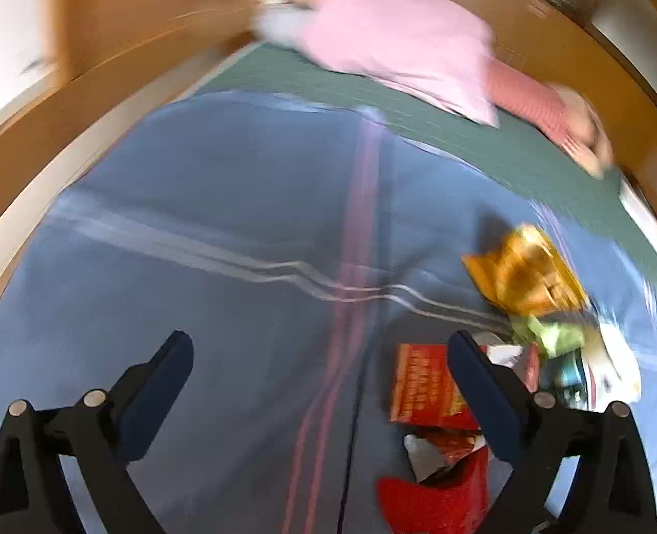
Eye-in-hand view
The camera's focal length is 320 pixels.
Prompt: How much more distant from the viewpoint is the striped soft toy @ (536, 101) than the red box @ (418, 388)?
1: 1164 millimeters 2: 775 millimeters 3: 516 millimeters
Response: 3

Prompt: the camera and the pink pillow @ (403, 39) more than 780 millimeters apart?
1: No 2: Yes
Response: 1

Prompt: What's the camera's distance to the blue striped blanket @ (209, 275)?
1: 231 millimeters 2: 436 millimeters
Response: 1

